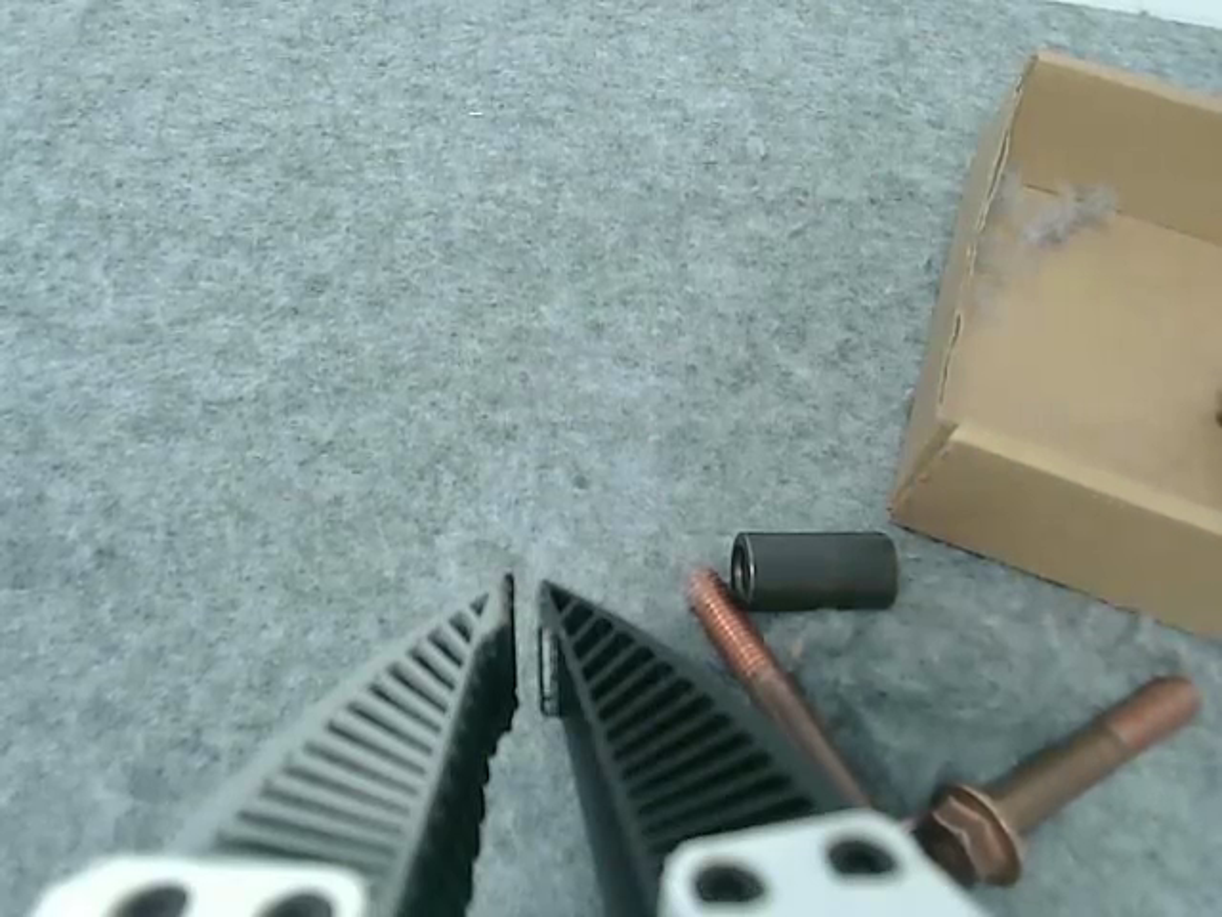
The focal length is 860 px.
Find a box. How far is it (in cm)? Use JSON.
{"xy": [1070, 518], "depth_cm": 18.7}
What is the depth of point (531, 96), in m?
0.29
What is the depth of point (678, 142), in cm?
28.1
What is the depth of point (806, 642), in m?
0.19
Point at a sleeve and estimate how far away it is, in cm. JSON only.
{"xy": [816, 570], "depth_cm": 18.7}
